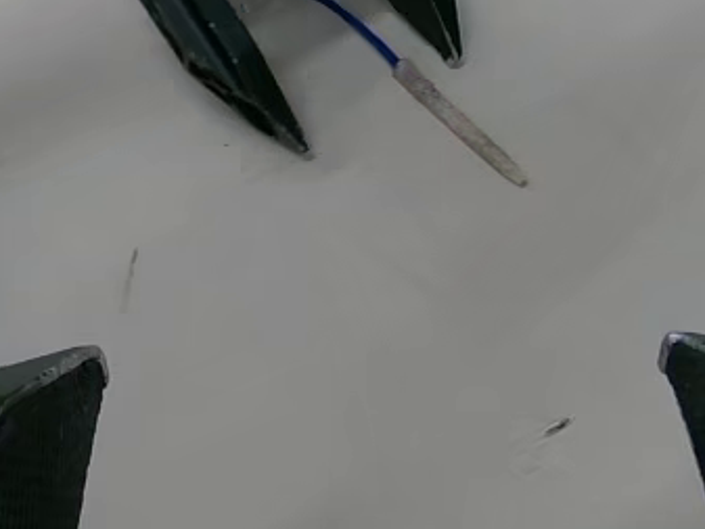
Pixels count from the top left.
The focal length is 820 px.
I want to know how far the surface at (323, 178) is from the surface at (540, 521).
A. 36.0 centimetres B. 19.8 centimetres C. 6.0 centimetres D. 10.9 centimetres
D
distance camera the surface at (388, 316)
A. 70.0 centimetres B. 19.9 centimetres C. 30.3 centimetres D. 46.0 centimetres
B
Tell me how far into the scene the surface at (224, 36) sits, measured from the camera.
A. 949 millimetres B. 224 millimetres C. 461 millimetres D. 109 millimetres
B
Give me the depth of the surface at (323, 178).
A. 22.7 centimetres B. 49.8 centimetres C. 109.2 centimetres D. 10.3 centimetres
A
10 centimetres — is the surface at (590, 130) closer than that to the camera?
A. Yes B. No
B
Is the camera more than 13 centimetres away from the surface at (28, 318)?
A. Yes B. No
A
